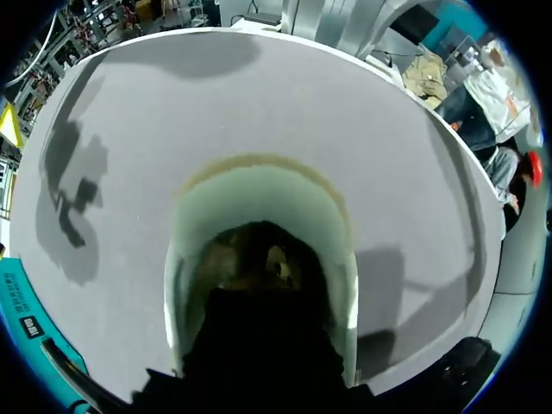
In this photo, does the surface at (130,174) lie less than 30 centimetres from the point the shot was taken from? yes
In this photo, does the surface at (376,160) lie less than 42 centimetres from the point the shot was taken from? yes
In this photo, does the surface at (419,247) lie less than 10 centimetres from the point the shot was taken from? no
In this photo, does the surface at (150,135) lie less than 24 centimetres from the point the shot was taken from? yes
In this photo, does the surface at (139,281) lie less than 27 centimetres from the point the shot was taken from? yes
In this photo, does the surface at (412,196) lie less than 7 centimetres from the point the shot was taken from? no
